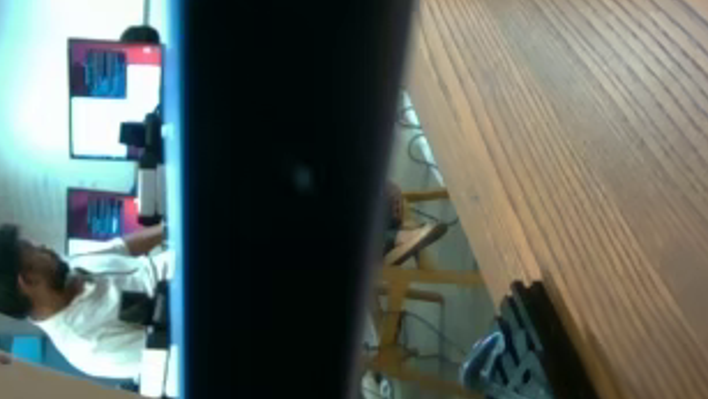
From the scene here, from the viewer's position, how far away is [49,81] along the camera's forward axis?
4065 millimetres

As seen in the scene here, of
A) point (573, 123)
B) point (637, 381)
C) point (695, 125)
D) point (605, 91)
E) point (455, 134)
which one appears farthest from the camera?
point (455, 134)

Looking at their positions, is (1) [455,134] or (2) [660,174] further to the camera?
(1) [455,134]

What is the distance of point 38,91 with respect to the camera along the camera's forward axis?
408.6 centimetres

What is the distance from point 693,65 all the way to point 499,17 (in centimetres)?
20.7

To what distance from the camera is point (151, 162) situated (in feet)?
10.87

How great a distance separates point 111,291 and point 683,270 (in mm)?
2022

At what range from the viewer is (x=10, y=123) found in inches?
162.84

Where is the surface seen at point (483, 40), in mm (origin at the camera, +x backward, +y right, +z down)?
(-580, 96, -122)

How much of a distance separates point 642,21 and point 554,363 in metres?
0.19

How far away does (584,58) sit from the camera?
0.45m

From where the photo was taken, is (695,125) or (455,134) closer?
(695,125)

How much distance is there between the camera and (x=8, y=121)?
162.65 inches

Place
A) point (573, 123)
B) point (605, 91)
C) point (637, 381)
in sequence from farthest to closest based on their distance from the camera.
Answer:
1. point (573, 123)
2. point (605, 91)
3. point (637, 381)

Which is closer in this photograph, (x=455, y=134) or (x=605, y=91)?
(x=605, y=91)

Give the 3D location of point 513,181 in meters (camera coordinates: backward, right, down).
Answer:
(-0.532, 0.107, -0.013)

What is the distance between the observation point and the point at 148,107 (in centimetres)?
355.4

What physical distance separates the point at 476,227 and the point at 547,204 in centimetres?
10.3

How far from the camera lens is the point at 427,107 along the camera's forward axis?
68.6cm

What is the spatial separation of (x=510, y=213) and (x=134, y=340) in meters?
1.81

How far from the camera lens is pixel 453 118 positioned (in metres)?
0.63

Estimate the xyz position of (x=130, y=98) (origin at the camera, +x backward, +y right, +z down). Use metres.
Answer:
(-3.542, -1.098, -0.496)

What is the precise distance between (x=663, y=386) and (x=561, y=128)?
0.538 feet
